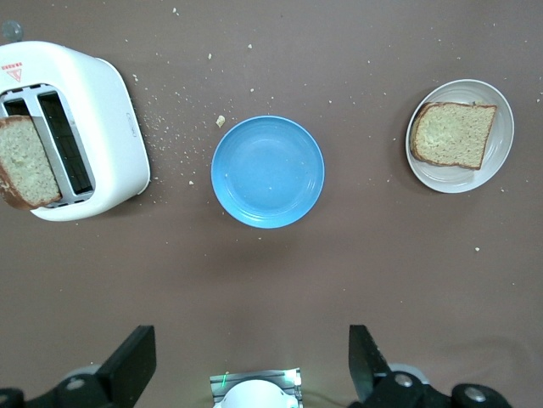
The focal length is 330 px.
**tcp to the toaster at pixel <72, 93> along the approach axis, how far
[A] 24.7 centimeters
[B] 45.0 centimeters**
[A] 24.7 centimeters

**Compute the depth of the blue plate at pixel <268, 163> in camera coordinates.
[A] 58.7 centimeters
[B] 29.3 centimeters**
[A] 58.7 centimeters

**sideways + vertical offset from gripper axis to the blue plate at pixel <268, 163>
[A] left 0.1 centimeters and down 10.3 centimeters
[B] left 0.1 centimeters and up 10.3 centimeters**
[B] left 0.1 centimeters and up 10.3 centimeters

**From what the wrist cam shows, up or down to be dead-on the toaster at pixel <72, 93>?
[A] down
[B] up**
[B] up

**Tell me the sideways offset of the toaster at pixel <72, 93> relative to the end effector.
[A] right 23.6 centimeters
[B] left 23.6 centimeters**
[B] left 23.6 centimeters

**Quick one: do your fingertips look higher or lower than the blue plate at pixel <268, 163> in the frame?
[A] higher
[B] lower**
[B] lower

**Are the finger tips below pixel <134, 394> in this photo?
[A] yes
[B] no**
[B] no

